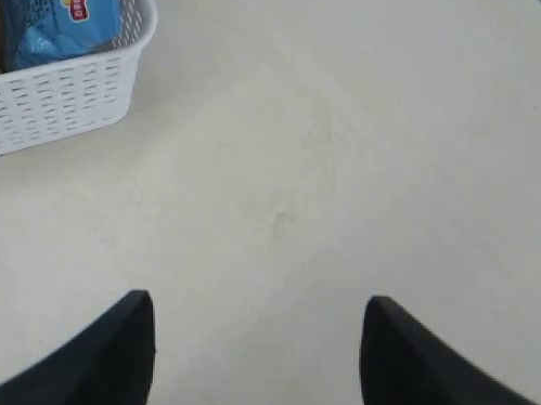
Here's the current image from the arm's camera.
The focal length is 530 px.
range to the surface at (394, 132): 34.9 centimetres
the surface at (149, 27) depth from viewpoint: 22.8 centimetres
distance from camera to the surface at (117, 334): 9.2 centimetres
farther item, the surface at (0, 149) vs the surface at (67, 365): the surface at (0, 149)
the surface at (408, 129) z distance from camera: 35.2 centimetres
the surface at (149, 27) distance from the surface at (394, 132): 18.2 centimetres
